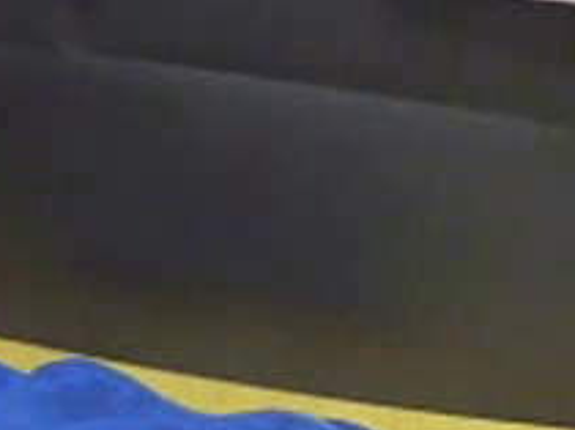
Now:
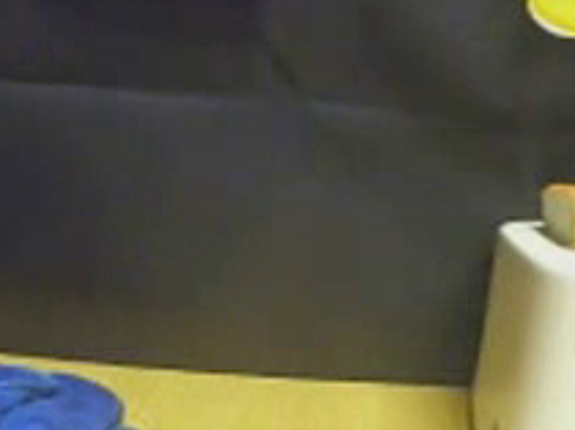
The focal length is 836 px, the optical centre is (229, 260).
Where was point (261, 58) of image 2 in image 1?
out of view
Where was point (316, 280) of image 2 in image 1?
out of view
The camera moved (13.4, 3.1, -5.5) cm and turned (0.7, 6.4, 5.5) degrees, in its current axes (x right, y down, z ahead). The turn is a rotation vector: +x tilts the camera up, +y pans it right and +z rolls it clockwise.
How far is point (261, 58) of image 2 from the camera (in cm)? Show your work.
Same point in image 1: out of view, so can't triangulate
Depth by eye ≈ 48.7 cm
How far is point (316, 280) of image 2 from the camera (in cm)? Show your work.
Same point in image 1: out of view, so can't triangulate
Depth by eye ≈ 54.1 cm
